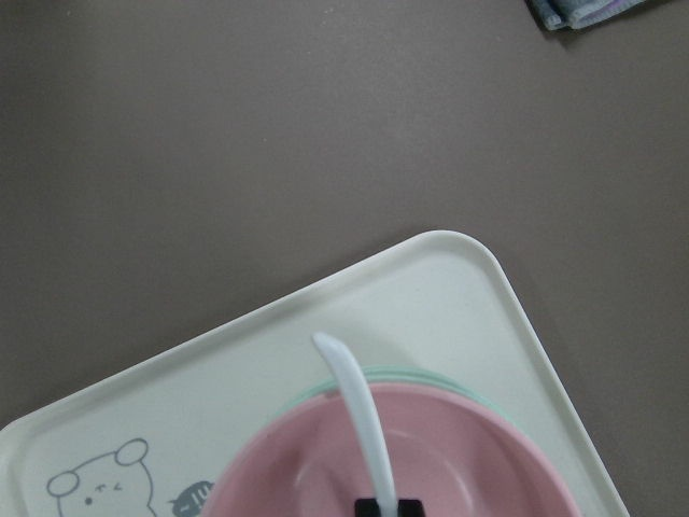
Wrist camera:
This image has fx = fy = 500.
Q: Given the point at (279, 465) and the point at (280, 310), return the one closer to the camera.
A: The point at (279, 465) is closer.
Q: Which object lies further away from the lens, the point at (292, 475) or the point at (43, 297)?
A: The point at (43, 297) is the more distant one.
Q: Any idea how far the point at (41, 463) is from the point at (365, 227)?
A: Around 224mm, point to point.
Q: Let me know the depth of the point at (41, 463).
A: About 275mm from the camera.
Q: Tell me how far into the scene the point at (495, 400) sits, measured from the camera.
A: Maybe 271mm.
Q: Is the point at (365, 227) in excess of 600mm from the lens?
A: No.
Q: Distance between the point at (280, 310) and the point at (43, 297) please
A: Approximately 141mm.
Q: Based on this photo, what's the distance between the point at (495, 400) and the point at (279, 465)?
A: About 122mm.
